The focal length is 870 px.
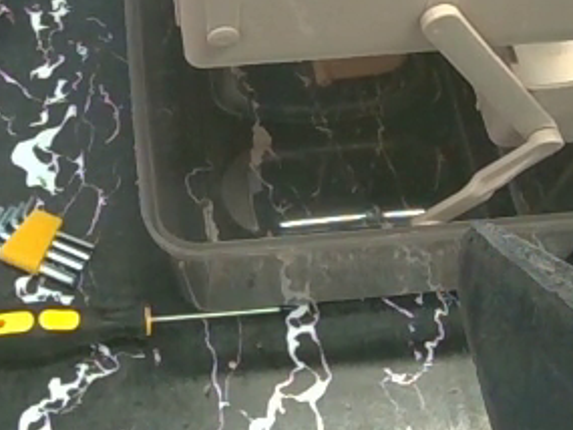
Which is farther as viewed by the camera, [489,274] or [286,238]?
[286,238]

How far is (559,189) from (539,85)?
120 millimetres

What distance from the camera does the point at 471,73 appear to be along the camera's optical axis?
0.986 ft

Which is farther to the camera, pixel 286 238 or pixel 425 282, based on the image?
pixel 425 282

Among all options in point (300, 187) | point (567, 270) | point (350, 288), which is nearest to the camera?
point (567, 270)

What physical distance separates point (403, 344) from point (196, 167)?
14.5 centimetres

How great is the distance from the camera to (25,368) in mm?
422

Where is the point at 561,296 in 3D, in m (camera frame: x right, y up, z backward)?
(0.034, -0.010, -0.114)

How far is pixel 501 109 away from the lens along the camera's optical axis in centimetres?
32.5

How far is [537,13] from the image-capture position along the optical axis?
0.284 m

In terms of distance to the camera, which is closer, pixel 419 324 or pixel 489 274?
pixel 489 274

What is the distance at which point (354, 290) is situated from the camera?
421mm

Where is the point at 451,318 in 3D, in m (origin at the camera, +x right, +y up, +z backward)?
(0.082, -0.051, -0.453)

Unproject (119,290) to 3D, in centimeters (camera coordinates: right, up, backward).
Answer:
(-8.6, -3.8, -44.4)

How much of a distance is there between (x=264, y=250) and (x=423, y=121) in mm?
192

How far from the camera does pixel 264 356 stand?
0.435 metres

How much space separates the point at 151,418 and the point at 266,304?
7.7 centimetres

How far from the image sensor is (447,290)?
0.445m

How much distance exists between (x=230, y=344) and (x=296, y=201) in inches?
3.46

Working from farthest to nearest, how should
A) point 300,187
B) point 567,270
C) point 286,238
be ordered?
point 300,187, point 286,238, point 567,270

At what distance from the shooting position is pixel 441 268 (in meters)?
0.405

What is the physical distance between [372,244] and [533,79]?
0.294ft

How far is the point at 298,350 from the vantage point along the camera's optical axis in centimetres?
43.9
